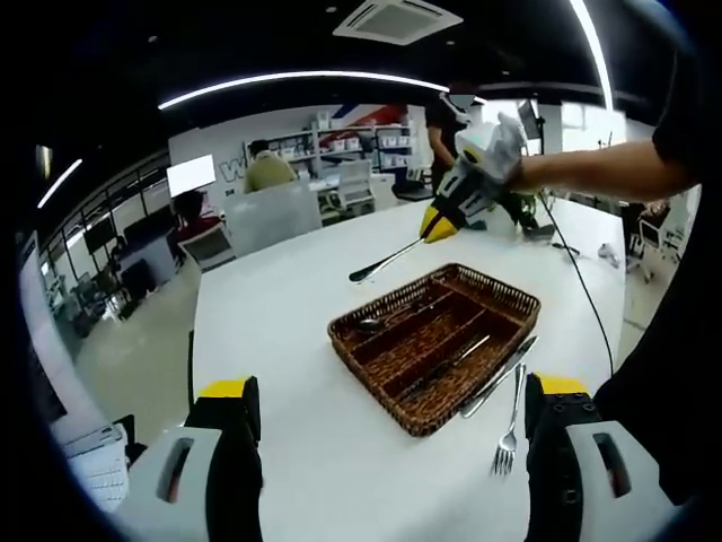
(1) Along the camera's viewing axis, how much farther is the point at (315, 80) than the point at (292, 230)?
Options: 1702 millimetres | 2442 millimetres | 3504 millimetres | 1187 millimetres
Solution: 2442 millimetres
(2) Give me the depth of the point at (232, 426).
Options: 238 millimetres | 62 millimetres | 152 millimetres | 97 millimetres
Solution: 62 millimetres
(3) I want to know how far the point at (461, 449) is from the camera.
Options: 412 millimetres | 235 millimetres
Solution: 235 millimetres
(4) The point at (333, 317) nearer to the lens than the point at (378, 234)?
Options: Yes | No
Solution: Yes
